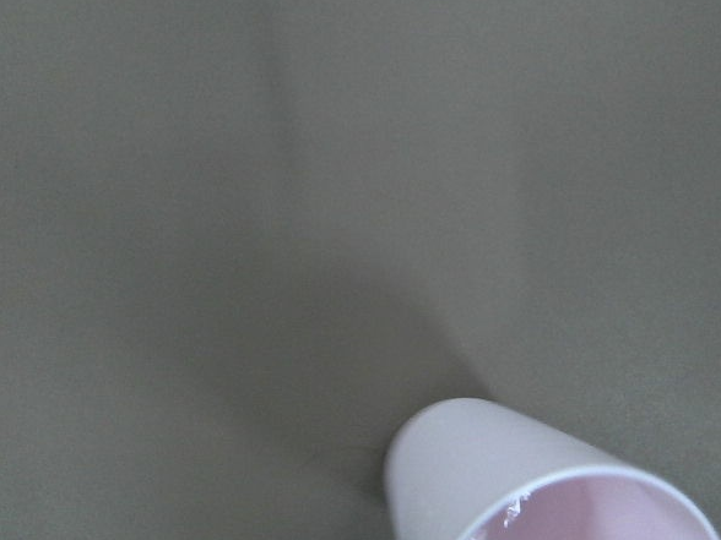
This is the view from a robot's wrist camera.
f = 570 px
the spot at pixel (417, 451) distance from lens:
192 mm
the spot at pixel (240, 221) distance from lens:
203 mm
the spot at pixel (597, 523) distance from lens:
192 mm
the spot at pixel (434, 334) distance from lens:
212 mm
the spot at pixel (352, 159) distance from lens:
203 mm
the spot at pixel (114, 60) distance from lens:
195 mm
